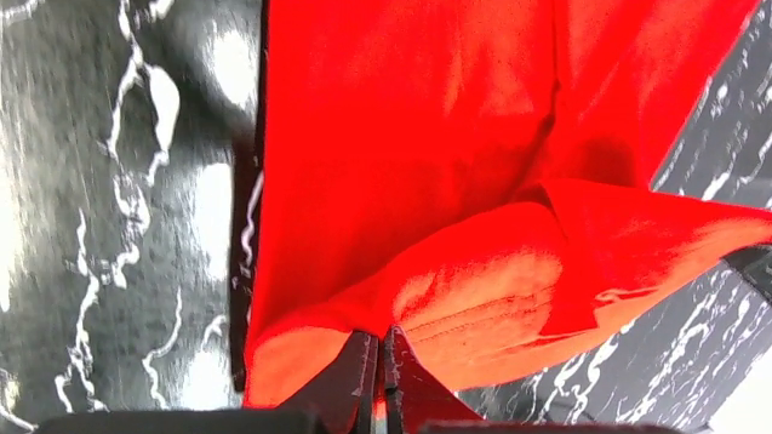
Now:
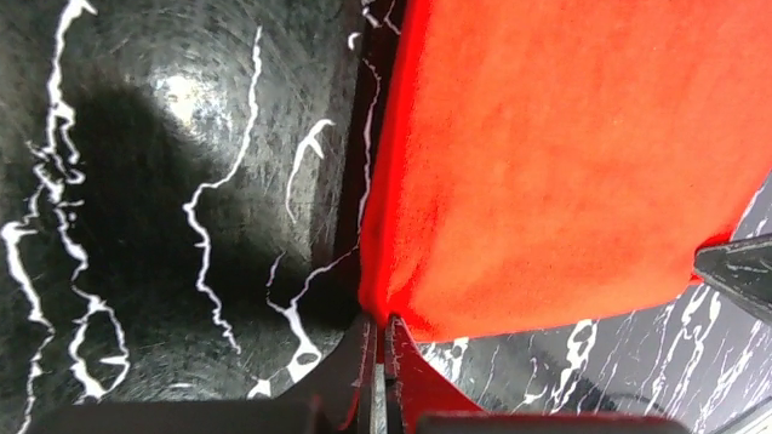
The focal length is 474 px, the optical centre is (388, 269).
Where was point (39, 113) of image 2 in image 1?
[72, 337]
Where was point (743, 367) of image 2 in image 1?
[647, 409]
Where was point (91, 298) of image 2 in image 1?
[96, 402]
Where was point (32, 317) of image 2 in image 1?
[68, 411]
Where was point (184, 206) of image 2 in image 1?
[143, 362]
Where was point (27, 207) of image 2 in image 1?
[66, 370]
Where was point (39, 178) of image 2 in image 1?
[72, 360]
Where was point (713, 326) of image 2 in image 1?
[596, 384]
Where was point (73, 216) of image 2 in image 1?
[87, 371]
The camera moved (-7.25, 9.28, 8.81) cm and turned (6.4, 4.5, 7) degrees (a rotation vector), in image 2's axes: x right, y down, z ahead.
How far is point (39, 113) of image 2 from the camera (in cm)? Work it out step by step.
In image 1: (72, 337)
Lens distortion: small
Without the rotation = (72, 337) rotated by (-6.4, -4.5, -7) degrees = (20, 442)
Disparity in y = 442 − 113 = 329 px
Pixels from centre = 442 − 269 = 173 px
Depth = (focal length × move down − pixels from centre × move ahead) ÷ disparity = (474 × 9.28 − 173 × 8.81) ÷ 329 = (4398.72 − 1524.13) ÷ 329 = 2874.59 ÷ 329 = 8.7 cm
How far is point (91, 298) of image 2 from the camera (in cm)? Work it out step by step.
In image 1: (96, 402)
Lens distortion: small
Without the rotation = (96, 402) rotated by (-6.4, -4.5, -7) degrees = (51, 511)
Disparity in y = 511 − 298 = 213 px
Pixels from centre = 511 − 269 = 242 px
Depth = (focal length × move down − pixels from centre × move ahead) ÷ disparity = (474 × 9.28 − 242 × 8.81) ÷ 213 = (4398.72 − 2132.02) ÷ 213 = 2266.7 ÷ 213 = 10.6 cm
